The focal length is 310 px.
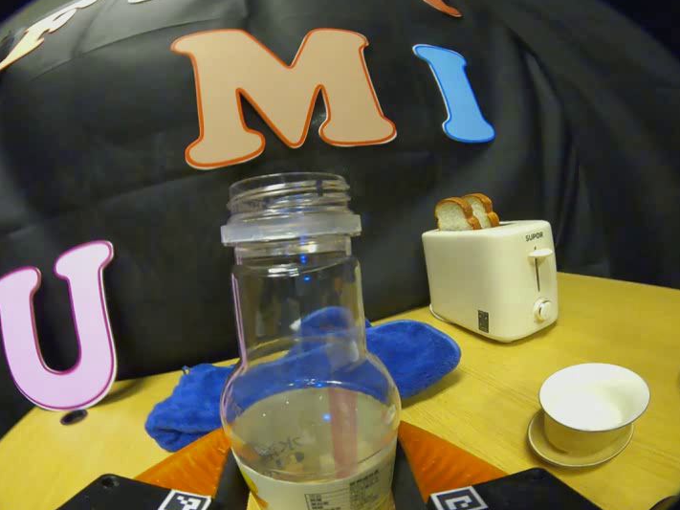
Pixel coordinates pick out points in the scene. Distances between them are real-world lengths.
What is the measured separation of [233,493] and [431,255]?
0.51m

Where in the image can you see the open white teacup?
[594, 407]

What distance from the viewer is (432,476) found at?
0.239 ft

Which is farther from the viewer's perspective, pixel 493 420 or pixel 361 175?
pixel 361 175

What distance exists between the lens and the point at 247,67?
1.393 ft

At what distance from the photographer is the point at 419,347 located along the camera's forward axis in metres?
0.31

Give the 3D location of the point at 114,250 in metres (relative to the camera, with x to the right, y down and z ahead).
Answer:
(-0.382, -0.020, 0.421)

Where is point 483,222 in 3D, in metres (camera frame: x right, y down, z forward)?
(0.216, -0.060, 0.427)

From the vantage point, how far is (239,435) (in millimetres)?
77

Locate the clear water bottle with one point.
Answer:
(310, 387)

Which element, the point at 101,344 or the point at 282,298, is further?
the point at 101,344

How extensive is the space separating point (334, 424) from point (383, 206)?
1.733 feet

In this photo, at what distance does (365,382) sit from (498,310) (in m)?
0.35

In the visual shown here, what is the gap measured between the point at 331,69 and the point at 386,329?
529mm

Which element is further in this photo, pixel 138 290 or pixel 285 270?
pixel 138 290

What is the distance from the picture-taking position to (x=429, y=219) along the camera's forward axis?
0.61 meters

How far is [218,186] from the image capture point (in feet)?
1.51

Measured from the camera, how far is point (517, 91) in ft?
2.21

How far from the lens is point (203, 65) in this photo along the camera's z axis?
0.40m
